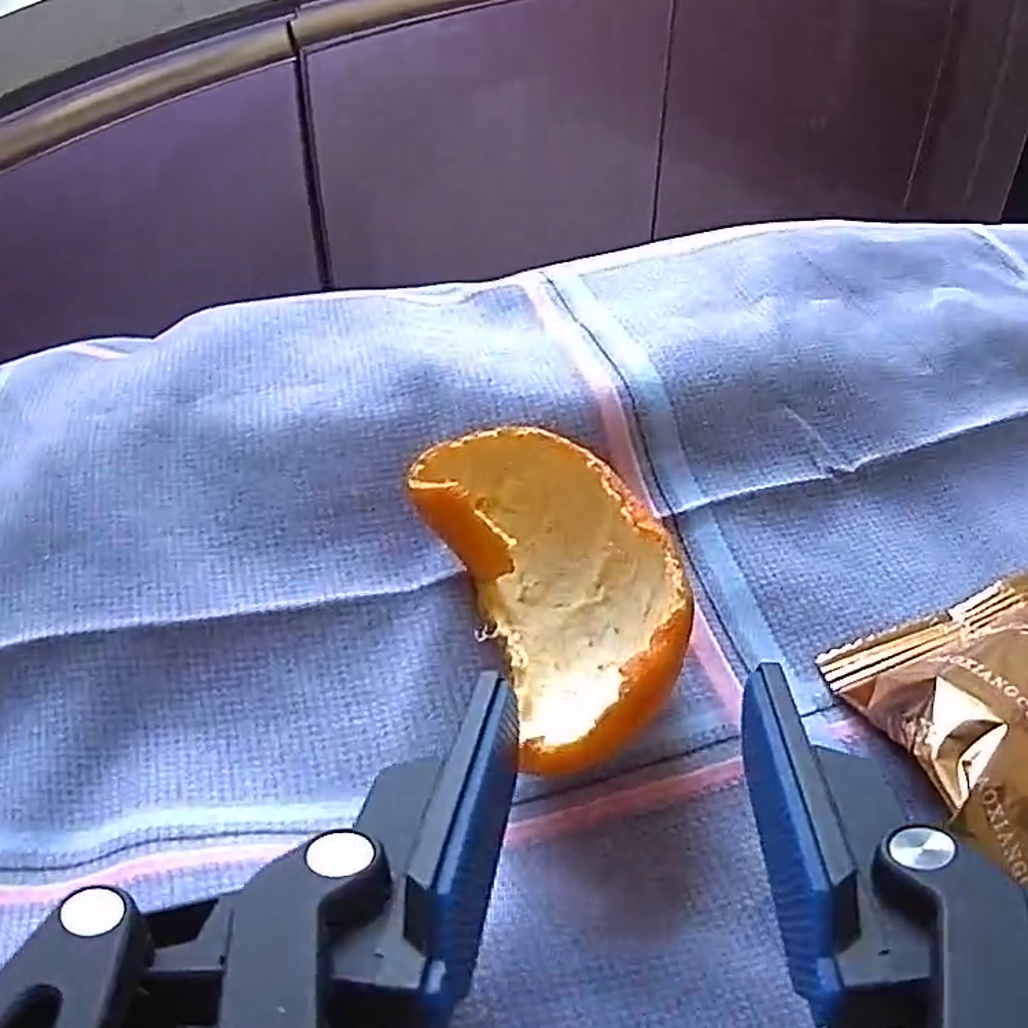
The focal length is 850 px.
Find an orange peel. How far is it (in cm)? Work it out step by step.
Location: (571, 601)
Edge pixels: (486, 618), (672, 542)
Span in pixels = √((672 − 486)² + (618 − 542)²) = 201 px
True span ≈ 3.9 cm
Distance = focal length × true span ÷ span in pixels = 850 × 3.9 ÷ 201 = 16.5 cm
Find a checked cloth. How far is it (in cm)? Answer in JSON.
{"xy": [69, 552], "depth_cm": 15.0}
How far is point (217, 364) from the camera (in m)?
0.194
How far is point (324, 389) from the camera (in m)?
0.194
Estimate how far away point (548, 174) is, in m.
0.617
